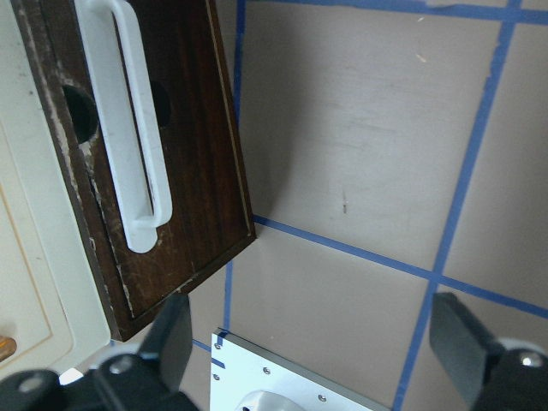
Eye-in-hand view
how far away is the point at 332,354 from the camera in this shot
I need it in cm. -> 49 cm.
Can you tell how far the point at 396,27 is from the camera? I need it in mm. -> 338 mm.
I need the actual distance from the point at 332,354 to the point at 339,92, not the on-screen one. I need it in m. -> 0.31 m.
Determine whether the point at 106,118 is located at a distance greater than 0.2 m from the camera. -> Yes.
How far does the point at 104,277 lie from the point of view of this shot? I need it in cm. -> 29 cm.
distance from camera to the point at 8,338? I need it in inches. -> 9 in.
